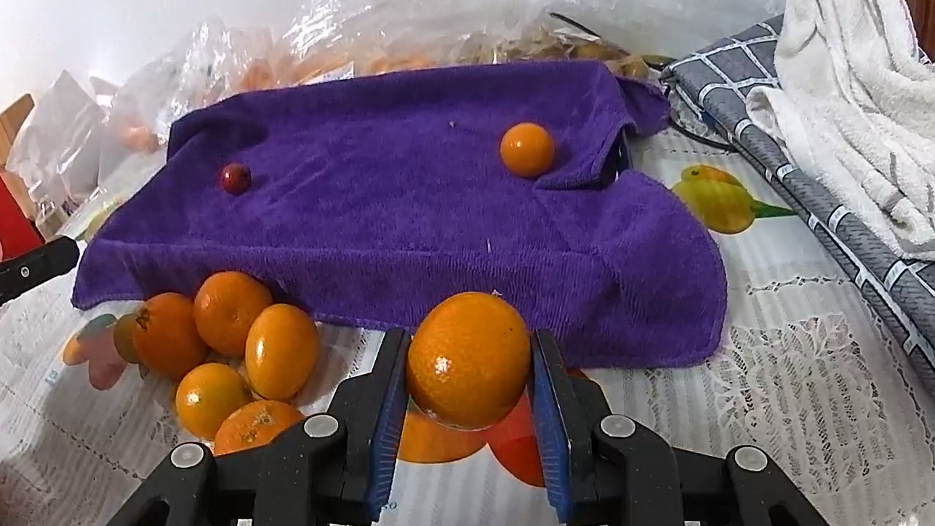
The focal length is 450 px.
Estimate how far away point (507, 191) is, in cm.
24.9
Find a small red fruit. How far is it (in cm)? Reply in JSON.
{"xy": [235, 177], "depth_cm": 28.9}
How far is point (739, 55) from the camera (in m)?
0.269
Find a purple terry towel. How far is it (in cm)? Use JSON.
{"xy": [381, 203], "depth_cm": 25.9}
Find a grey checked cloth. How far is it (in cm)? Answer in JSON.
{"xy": [712, 81], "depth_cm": 25.9}
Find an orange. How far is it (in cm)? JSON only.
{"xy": [470, 354], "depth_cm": 9.8}
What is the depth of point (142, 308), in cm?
17.3
